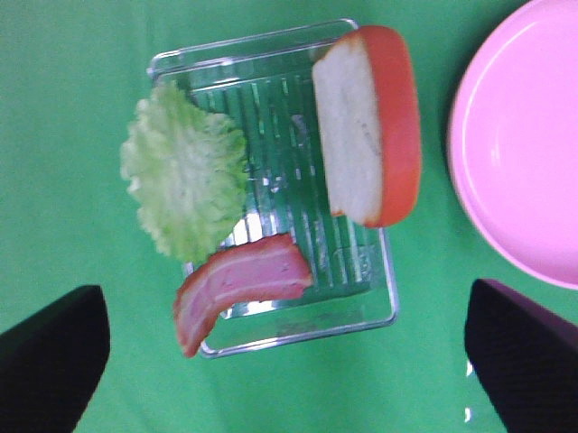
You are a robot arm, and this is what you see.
For alignment with the lettuce near (185, 181), is a rightward move of the end effector required? Answer: no
How far past the fingertips, in the pointing direction, is the lettuce near (185, 181) (centimeters)? Number only. Answer: 18.0
